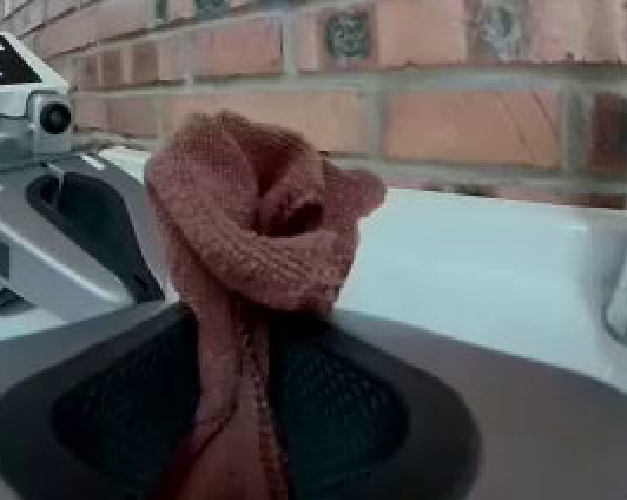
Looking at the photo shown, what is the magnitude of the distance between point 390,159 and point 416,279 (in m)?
0.084

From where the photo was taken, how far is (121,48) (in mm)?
335

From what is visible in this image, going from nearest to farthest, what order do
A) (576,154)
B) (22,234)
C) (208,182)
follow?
1. (208,182)
2. (22,234)
3. (576,154)

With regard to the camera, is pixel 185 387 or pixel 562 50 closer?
pixel 185 387

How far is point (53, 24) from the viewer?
0.393 metres

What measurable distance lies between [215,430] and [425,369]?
6.5cm

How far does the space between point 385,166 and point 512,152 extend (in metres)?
0.086

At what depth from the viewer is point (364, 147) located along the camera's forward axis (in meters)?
0.256

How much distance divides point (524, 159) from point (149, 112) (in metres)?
0.361

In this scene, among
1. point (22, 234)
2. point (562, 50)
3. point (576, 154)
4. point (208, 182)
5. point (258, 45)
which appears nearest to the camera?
point (208, 182)

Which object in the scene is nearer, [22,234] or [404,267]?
[22,234]

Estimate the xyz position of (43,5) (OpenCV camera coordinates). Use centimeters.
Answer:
(-45.7, -38.5, 39.3)

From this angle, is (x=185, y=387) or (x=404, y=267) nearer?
(x=185, y=387)

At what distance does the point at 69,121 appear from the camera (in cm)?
15.3

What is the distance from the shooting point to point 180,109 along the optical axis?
325mm

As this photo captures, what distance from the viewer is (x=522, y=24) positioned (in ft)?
0.575

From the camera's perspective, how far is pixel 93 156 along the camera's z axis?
0.574 ft

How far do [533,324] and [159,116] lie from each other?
14.68 inches

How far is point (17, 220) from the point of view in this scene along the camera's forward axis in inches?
4.48

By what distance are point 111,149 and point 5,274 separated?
32.3 centimetres

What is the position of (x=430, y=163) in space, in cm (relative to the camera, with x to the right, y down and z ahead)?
(8.1, -5.5, 23.9)

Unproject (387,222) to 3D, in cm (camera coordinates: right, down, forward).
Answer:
(5.0, -1.7, 24.8)

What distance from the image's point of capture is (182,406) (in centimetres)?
10.2
